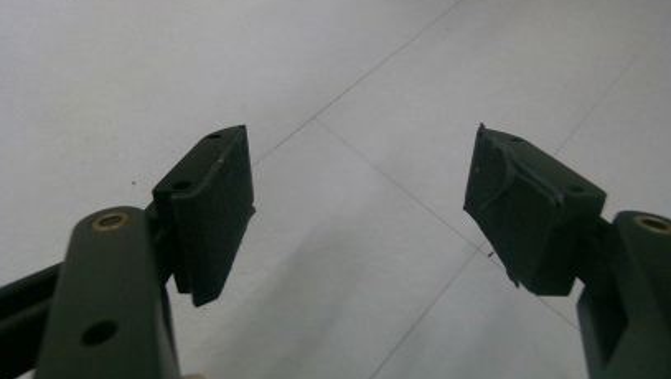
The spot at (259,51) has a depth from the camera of 19 cm.
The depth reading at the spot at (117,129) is 17 cm.
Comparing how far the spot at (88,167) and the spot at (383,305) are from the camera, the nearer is the spot at (383,305).
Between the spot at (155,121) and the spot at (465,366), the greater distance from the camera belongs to the spot at (155,121).
